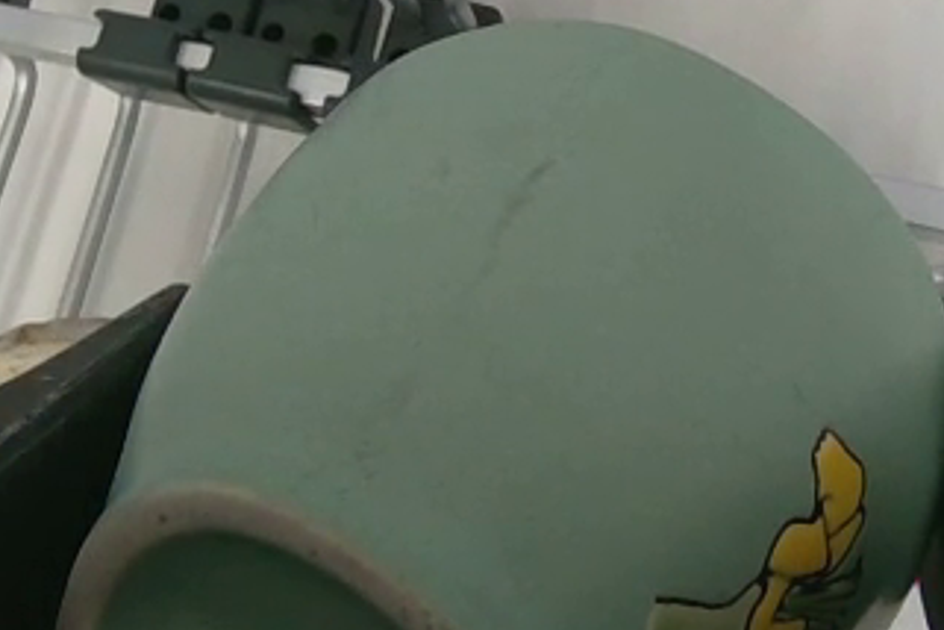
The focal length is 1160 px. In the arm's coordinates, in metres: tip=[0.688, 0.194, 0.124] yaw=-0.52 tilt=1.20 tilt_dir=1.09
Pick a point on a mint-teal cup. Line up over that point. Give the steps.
Mint-teal cup: pixel (557, 325)
Where the gripper would land: (556, 313)
Error right in the picture ≈ 0.006 m
Error up in the picture ≈ -0.011 m
Picture right, in the arm's axes = (cos(yaw), sin(yaw)) = (cos(-0.52), sin(-0.52)) = (0.868, -0.497)
Picture up, in the arm's axes = (-sin(yaw), cos(yaw)) = (0.497, 0.868)
Move = error right · picture right + error up · picture up = 0.006 · (0.868, -0.497) + (-0.011) · (0.497, 0.868) = (0.000, -0.013) m
New position = tip + move = (0.688, 0.194) + (0.000, -0.013) = (0.688, 0.181) m
Length of the move = √(0.000² + (-0.013)²) = 0.013 m
Lined up already (within 0.02 m)? 0.013 < 0.02, so yes
